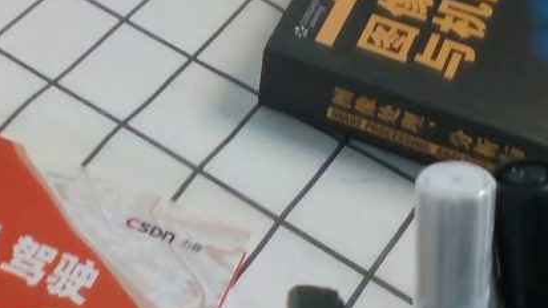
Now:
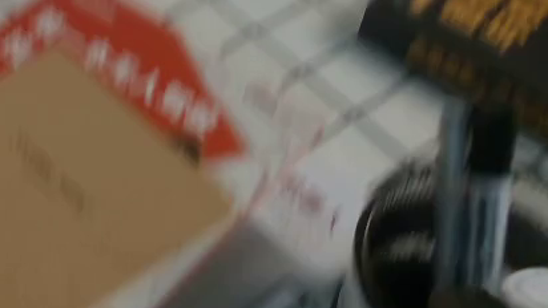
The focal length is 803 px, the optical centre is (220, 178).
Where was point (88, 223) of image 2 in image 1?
out of view
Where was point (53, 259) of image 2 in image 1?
out of view
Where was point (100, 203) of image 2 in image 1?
out of view
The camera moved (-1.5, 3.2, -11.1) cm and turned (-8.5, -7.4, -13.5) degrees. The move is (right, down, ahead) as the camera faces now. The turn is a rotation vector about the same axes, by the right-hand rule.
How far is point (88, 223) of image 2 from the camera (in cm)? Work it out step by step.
Same point in image 1: out of view, so can't triangulate
Depth: about 33.6 cm
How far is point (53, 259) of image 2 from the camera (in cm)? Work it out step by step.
Same point in image 1: out of view, so can't triangulate
Depth: about 32.8 cm
